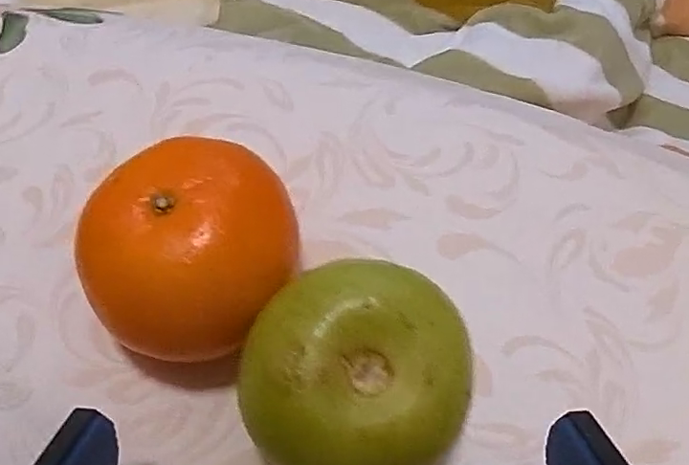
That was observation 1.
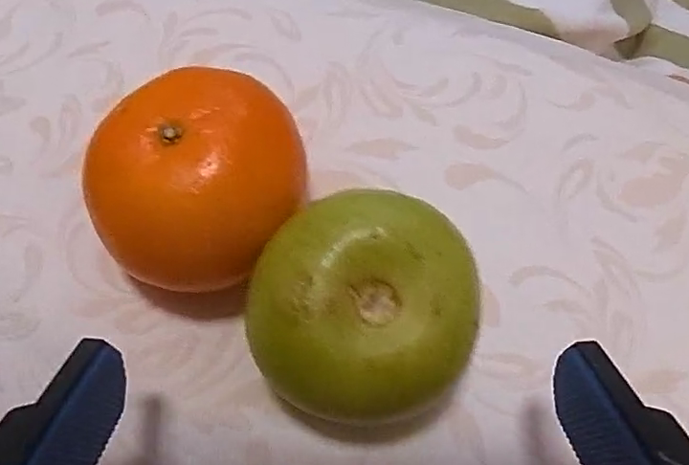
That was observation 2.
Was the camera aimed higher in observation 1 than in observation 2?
Yes
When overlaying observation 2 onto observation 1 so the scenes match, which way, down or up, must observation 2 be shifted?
Down
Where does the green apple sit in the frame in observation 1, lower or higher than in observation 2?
Lower
